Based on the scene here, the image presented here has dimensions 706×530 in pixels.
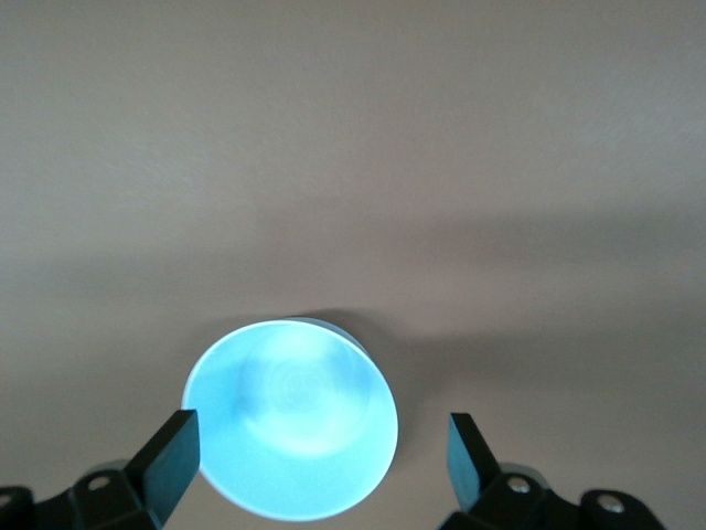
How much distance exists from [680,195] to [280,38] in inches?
9.43

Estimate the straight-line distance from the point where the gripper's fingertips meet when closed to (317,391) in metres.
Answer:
0.109

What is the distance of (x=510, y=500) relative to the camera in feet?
0.323

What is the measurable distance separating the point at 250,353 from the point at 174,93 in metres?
0.162

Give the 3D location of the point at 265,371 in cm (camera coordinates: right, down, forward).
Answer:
(-5.7, 6.6, 27.0)

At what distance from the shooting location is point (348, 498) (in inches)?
9.48

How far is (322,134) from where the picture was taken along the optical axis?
246 millimetres

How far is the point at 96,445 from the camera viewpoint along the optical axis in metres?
0.296

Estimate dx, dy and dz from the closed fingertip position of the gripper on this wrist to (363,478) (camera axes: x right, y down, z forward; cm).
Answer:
(1.5, 6.1, 7.9)

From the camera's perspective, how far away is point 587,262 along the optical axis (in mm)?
245

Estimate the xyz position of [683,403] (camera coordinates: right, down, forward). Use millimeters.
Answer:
(196, 82, 254)

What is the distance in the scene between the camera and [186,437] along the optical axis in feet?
0.458

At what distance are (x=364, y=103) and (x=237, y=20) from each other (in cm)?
8.6

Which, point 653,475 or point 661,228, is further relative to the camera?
point 653,475

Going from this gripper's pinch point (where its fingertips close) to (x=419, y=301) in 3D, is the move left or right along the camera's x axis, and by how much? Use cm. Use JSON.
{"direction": "right", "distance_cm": 4.9}

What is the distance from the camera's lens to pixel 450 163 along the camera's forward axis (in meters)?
0.243

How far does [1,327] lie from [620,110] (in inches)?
16.08

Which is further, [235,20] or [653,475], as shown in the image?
[653,475]

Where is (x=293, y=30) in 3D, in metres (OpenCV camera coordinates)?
(-0.035, -0.133, 0.238)

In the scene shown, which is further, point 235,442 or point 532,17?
point 235,442

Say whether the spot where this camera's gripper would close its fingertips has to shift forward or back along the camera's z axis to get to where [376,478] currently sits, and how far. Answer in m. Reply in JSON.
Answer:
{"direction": "forward", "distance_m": 0.070}

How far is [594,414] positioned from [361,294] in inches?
6.34

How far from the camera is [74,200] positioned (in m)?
0.267

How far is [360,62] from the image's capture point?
238 mm

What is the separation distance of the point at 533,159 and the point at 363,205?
9.9 centimetres
